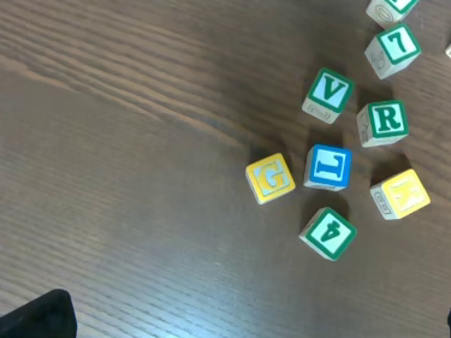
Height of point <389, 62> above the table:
2.8 centimetres
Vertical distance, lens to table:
32.6 centimetres
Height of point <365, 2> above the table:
0.0 centimetres
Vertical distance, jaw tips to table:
22.7 centimetres
